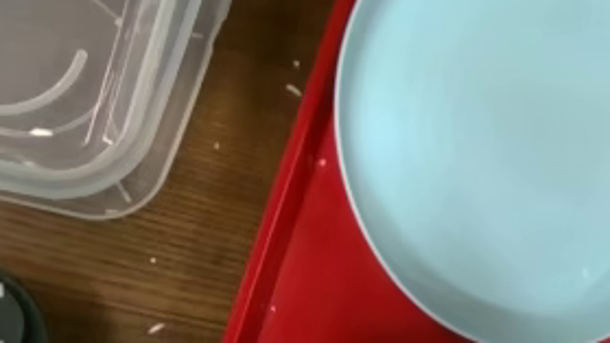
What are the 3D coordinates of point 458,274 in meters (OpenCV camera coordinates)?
(0.061, 0.041, 0.278)

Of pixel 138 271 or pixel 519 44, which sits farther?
pixel 519 44

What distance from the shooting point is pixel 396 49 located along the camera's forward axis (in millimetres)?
273

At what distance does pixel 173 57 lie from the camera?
25.1 cm

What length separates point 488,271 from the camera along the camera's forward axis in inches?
11.09

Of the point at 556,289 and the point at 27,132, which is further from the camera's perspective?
the point at 556,289

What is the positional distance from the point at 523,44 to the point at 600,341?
0.14 meters

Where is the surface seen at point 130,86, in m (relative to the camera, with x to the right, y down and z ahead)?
(-0.056, -0.027, 0.248)

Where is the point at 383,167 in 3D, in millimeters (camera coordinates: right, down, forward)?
(30, -1, 270)

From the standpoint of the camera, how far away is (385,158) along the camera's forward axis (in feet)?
0.89

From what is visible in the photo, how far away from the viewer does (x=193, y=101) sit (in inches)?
10.12

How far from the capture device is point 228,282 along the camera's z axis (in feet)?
0.85

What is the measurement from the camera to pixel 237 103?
0.26m

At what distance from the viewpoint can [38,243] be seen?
245mm

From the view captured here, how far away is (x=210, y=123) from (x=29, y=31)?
0.06 m

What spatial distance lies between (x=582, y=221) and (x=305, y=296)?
126 millimetres

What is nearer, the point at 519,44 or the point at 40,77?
the point at 40,77

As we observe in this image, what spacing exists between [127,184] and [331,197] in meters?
0.07

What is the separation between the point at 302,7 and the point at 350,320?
4.63 inches

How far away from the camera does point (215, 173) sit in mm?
260

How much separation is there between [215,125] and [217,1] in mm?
42
